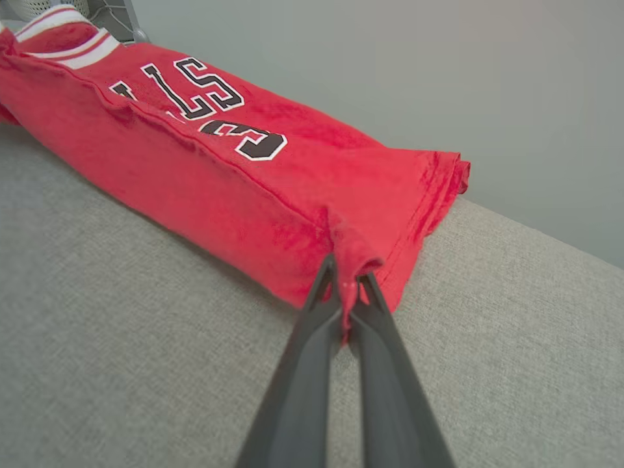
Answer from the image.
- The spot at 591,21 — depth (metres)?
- 0.283 metres from the camera.
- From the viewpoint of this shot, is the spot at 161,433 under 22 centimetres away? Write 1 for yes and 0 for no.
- 1
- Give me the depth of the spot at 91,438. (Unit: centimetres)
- I'd say 14.9 centimetres.
